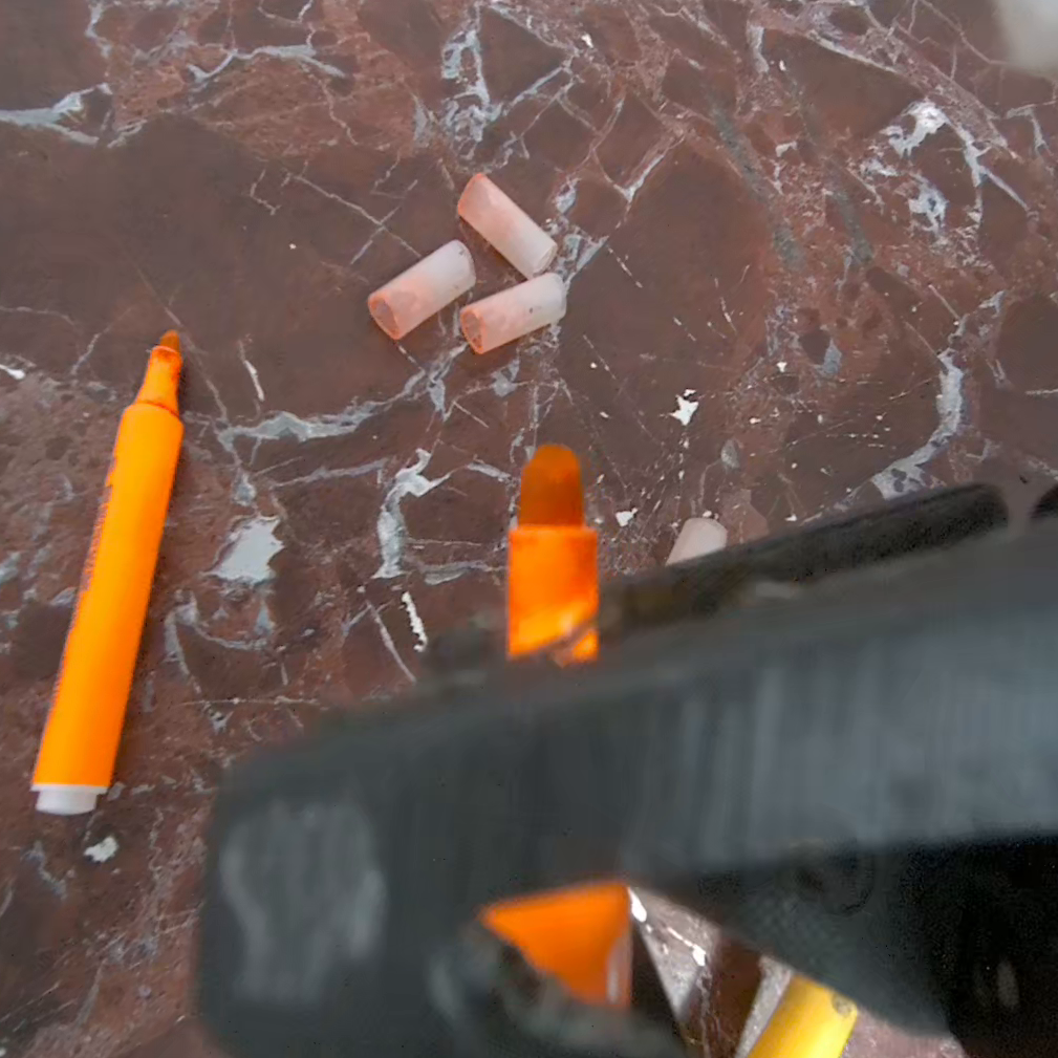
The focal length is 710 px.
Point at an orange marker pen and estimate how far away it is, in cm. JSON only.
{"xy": [96, 671], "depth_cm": 17.2}
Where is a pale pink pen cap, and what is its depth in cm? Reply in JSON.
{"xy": [488, 208], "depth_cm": 25.0}
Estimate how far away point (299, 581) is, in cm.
20.5
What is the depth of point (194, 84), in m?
0.241
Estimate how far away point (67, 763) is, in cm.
16.3
